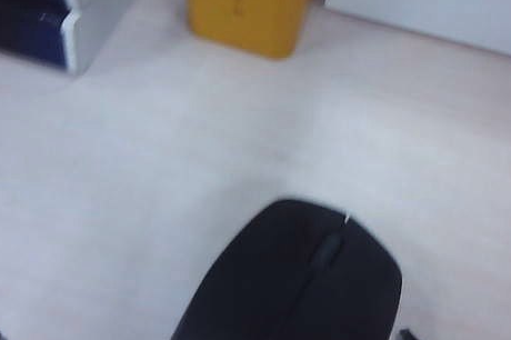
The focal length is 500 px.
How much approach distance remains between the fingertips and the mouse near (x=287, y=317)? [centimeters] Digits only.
4.3
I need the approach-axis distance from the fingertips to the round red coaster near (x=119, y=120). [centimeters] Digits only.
no round red coaster visible
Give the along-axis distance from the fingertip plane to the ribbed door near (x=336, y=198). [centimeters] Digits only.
can't see any ribbed door
